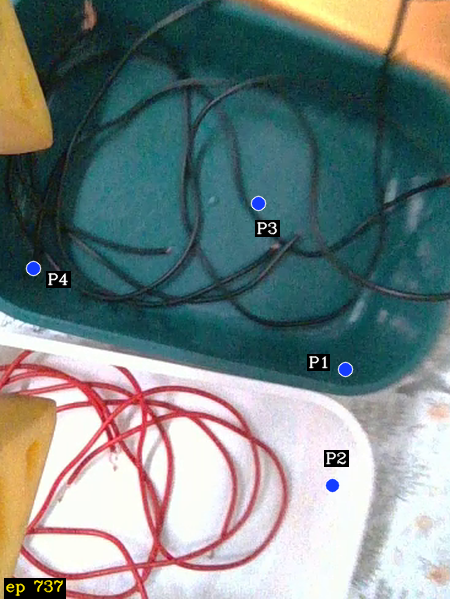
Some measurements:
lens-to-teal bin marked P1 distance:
10.3 in.
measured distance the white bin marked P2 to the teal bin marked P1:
2.8 in.
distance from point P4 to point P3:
5.2 in.
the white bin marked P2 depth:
11.0 in.
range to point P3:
11.2 in.
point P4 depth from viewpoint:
10.1 in.
